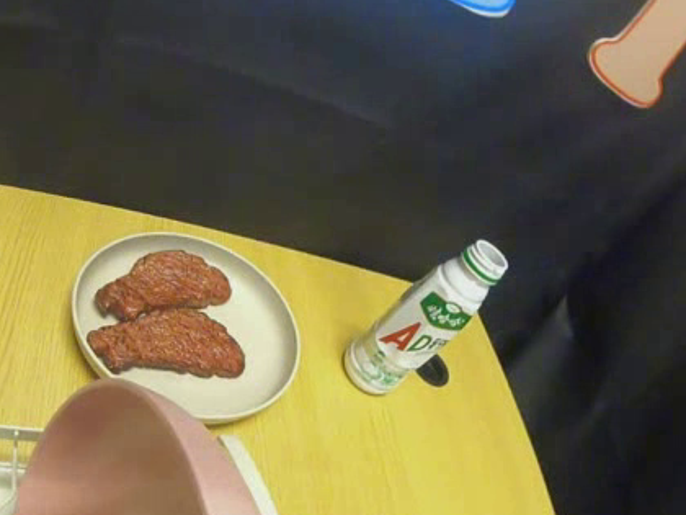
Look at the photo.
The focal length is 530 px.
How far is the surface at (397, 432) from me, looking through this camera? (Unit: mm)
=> 499
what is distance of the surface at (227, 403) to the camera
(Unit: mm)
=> 401
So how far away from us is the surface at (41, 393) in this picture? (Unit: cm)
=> 32.8
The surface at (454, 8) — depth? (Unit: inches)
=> 18.6
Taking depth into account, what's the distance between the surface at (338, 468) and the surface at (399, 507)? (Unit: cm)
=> 7.1
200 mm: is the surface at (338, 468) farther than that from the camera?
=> Yes.
